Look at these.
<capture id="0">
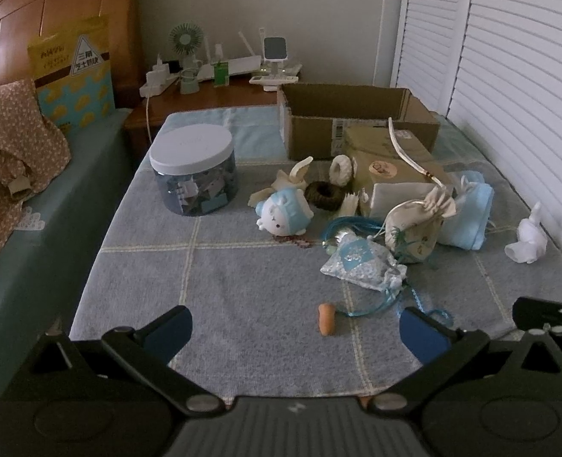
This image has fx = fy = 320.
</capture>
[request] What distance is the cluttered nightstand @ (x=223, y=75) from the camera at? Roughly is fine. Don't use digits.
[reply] eighty-three centimetres
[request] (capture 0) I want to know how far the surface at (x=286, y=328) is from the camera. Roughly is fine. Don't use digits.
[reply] twenty-five centimetres
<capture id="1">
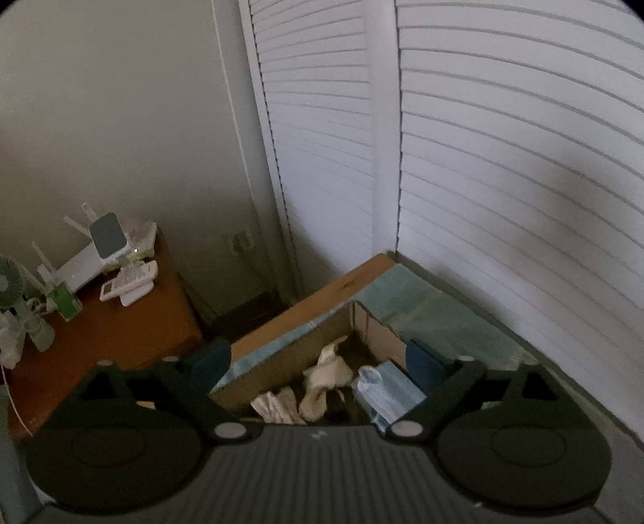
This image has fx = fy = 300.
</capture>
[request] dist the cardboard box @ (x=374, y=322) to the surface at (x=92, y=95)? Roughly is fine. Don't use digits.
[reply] seventy-one centimetres
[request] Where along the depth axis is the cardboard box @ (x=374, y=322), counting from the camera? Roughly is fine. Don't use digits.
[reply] twenty-five centimetres
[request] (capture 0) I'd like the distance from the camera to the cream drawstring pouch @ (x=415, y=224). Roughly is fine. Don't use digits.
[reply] twenty-seven centimetres
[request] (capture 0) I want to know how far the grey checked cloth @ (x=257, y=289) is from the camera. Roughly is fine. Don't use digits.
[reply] twenty-eight centimetres
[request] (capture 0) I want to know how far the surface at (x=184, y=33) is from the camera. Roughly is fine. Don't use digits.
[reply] seventy-three centimetres
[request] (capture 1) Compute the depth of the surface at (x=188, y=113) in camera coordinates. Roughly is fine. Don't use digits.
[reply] fifty-nine centimetres
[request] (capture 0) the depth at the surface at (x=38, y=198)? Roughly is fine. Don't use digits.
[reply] fifty-three centimetres
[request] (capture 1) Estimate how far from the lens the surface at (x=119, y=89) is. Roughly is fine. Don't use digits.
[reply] forty-six centimetres
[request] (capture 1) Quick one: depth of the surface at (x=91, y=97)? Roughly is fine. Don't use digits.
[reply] forty-three centimetres
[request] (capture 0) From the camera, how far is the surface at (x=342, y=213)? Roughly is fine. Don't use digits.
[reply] thirty-four centimetres
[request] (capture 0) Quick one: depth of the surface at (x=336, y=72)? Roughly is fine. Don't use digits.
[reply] one hundred three centimetres
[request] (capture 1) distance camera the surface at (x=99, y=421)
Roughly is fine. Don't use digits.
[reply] five centimetres
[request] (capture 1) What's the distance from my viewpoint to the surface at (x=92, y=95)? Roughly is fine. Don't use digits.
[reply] forty-three centimetres
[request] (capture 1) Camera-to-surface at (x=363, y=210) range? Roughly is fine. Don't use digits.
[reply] fifty-one centimetres
